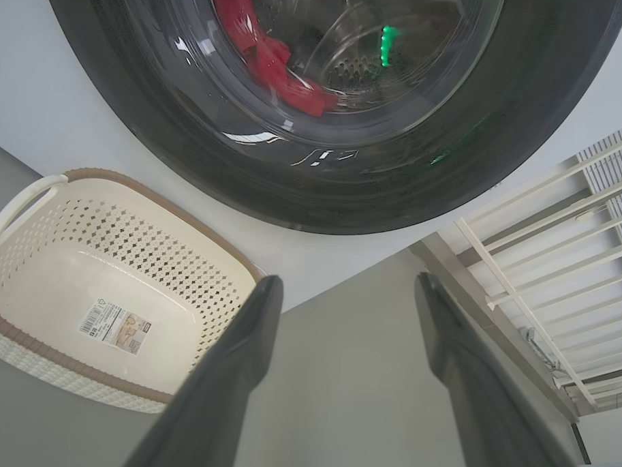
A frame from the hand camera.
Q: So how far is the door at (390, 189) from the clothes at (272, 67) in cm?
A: About 20.6 centimetres
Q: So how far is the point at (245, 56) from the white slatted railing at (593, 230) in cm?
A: About 155.7 centimetres
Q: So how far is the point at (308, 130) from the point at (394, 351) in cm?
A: About 72.4 centimetres
